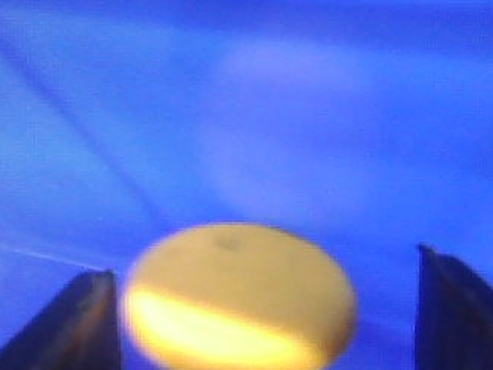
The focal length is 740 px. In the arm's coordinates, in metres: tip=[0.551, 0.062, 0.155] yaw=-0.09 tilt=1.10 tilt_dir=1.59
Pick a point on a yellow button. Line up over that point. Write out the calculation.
Yellow button: at (241, 304)
Going straight down, the gripper lands at: (268, 322)
Gap right in the image ≈ -0.004 m
Gap up in the image ≈ 0.004 m
Image right, in the arm's axes = (cos(yaw), sin(yaw)) = (cos(-0.09), sin(-0.09)) = (0.996, -0.090)
Image up, in the arm's axes = (-sin(yaw), cos(yaw)) = (0.090, 0.996)
Move = gap right × image right + gap up × image up = -0.004 × (0.996, -0.090) + 0.004 × (0.090, 0.996) = (-0.004, 0.004) m
Target = tip + move = (0.551, 0.062) + (-0.004, 0.004) = (0.547, 0.066) m
Length of the move = √((-0.004)² + 0.004²) = 0.006 m
Already lined up (within 0.02 m)? 0.006 < 0.02, so yes
